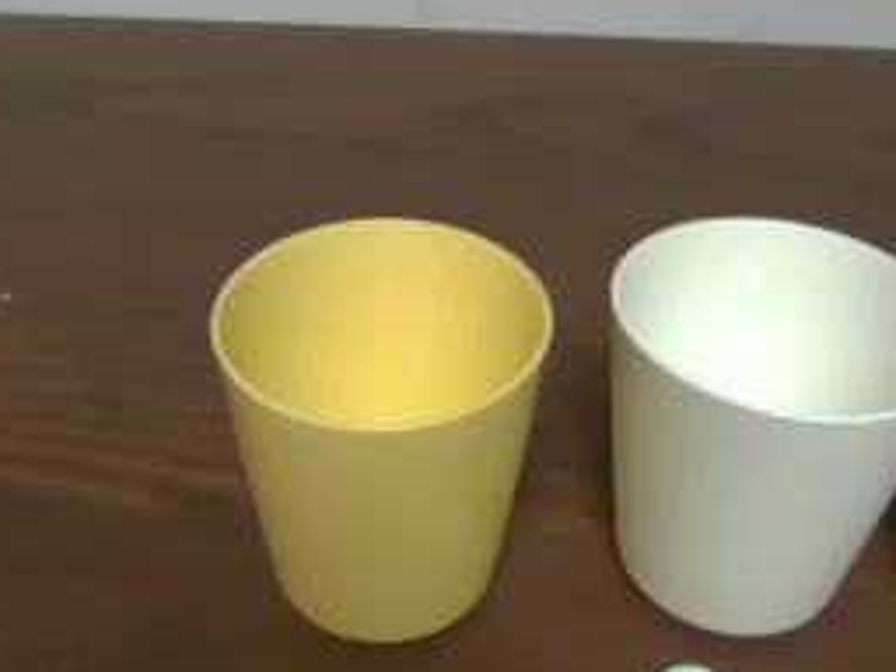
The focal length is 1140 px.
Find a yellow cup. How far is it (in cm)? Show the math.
Location: (383, 313)
Edges: (312, 618), (406, 223)
Span in the image = sqrt((406 - 312)^2 + (618 - 223)^2) = 406 px
True span ≈ 10.0 cm
Distance from the camera = focal length * true span / span in the image = 1140 * 10.0 / 406 = 28.1 cm
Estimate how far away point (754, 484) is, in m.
0.240
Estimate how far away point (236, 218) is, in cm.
44.3
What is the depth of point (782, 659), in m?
0.278
